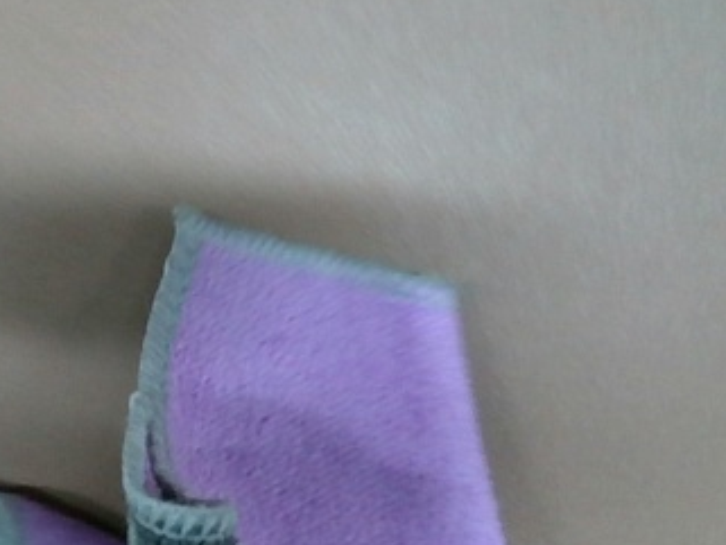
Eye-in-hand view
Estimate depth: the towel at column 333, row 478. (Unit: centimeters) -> 15.8 centimetres
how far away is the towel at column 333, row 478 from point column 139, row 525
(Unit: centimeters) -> 3.6 centimetres
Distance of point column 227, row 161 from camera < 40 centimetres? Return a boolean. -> True
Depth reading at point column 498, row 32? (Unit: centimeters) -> 18.3 centimetres
